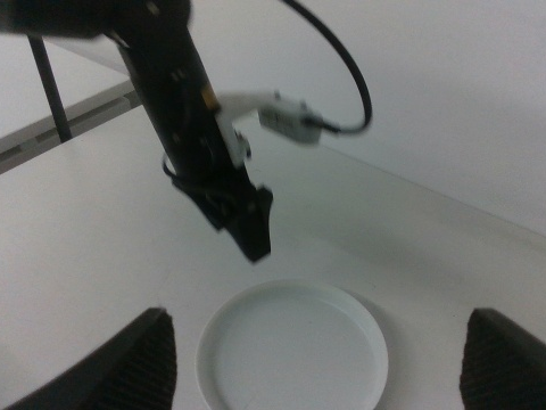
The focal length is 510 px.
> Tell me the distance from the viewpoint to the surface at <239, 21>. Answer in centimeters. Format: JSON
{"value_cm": 81.7}
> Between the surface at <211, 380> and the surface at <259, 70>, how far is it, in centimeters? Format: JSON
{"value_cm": 52.4}
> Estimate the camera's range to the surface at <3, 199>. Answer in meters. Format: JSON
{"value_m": 0.730}
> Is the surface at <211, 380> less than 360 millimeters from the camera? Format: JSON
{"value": false}
